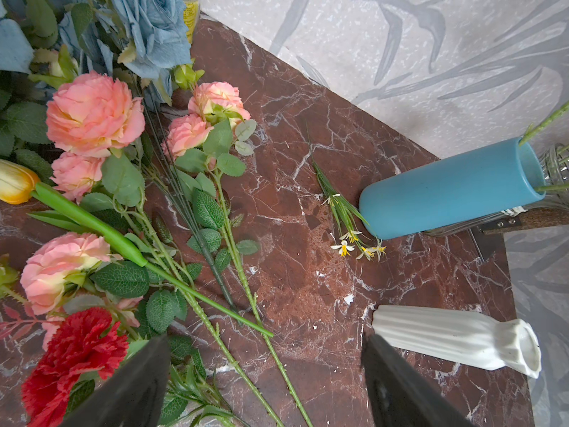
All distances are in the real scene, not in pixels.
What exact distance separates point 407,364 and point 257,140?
34.6 centimetres

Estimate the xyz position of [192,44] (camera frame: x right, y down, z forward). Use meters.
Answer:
(-0.142, -0.243, 0.355)

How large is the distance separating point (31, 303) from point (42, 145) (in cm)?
15.8

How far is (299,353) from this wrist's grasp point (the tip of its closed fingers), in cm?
27.3

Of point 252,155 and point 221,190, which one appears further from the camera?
point 252,155

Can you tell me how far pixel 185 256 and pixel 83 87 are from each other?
183mm

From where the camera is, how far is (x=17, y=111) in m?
0.191

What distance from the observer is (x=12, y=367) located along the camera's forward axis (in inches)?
7.45

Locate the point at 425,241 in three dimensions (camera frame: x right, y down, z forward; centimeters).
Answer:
(29.8, 5.6, 53.8)

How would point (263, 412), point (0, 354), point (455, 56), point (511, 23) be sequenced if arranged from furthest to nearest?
point (455, 56), point (511, 23), point (263, 412), point (0, 354)

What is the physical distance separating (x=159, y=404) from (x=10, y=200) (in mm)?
239

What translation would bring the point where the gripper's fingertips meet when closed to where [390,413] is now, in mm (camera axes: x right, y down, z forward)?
(42, 10, -15)

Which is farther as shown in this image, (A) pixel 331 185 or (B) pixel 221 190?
(A) pixel 331 185

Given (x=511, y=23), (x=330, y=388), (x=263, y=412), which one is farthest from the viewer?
(x=511, y=23)

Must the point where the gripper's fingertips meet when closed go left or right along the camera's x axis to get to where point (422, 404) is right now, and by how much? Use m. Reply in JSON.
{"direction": "right", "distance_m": 0.042}

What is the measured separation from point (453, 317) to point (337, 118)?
1.177 feet

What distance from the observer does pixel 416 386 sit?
68mm

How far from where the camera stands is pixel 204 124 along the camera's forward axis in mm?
275

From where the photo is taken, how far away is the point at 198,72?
30.7 centimetres

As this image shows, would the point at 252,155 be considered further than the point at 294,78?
No

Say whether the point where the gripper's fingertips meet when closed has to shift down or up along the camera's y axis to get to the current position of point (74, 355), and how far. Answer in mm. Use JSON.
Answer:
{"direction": "down", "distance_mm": 38}

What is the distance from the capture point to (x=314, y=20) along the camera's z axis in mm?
406

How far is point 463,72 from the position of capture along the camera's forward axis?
1.542 feet

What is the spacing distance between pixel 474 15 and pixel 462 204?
285mm

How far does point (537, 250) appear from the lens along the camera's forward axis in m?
0.725

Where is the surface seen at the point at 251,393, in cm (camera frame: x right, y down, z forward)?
(-4.1, 20.6, 29.0)

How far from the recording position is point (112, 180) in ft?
0.690
